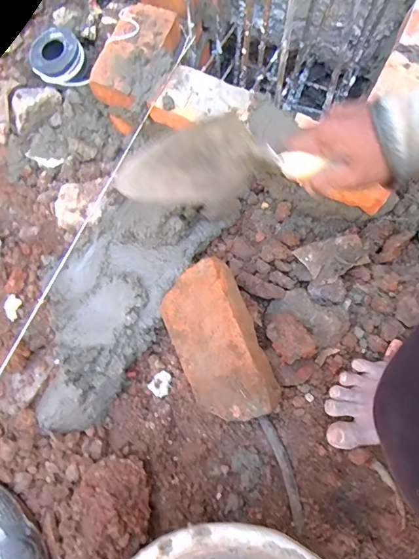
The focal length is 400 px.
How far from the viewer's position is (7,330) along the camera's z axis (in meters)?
0.561

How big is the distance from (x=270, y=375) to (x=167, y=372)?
142 millimetres

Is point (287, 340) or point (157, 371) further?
point (157, 371)

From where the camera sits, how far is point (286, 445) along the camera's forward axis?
49.8 cm

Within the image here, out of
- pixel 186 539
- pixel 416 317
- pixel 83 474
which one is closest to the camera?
pixel 186 539

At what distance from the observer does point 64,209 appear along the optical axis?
59.2cm

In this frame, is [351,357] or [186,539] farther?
[351,357]

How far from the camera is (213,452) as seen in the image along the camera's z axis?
0.503 metres

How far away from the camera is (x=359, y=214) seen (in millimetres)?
540

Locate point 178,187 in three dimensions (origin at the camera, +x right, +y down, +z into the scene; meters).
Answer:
(-0.033, -0.099, 0.427)

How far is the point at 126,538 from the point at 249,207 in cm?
44.3

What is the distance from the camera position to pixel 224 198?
0.457 meters

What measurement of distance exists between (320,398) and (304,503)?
0.403 feet

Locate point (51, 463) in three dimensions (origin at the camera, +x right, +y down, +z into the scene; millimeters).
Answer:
(-194, 226, 489)

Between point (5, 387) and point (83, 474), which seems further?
point (5, 387)

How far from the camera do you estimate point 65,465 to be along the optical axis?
48.7 centimetres

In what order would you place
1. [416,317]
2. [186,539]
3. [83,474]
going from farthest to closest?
[416,317] → [83,474] → [186,539]

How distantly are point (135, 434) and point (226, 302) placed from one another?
0.706ft

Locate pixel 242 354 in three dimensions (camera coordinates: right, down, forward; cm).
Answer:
(3.8, 8.6, 45.7)

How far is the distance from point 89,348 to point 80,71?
45.7 centimetres

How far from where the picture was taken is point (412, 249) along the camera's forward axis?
548 mm

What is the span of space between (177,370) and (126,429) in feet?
0.328

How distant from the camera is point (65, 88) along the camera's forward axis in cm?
65.7
